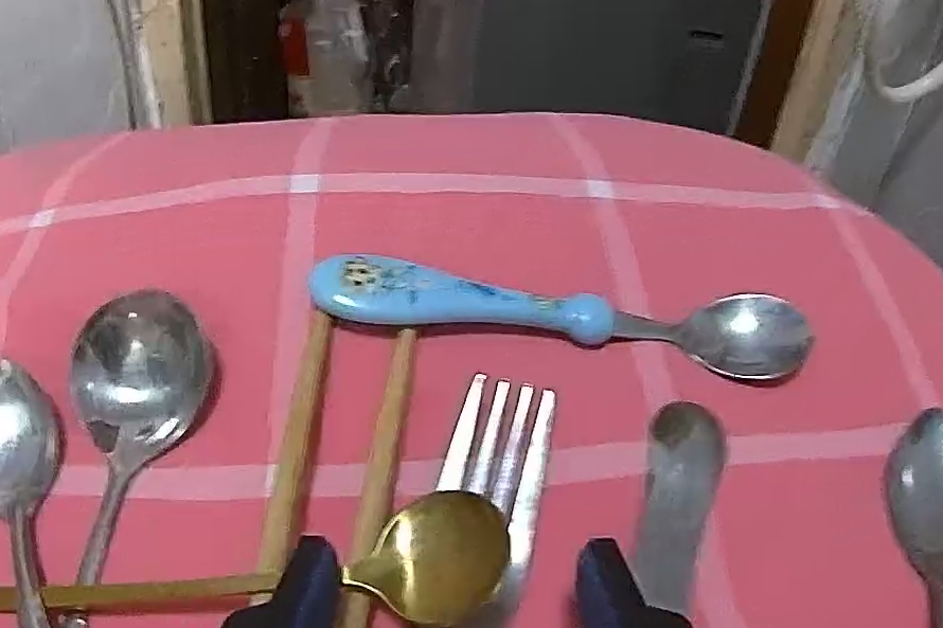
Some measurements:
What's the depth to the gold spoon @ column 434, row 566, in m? 0.120 metres
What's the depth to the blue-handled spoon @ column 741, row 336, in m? 0.179 metres
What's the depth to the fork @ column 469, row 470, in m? 0.156 metres
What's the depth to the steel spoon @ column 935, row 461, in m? 0.153 metres
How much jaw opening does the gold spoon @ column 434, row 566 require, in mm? 28 millimetres
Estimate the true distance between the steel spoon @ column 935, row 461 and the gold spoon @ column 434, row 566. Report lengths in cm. 14.8 centimetres
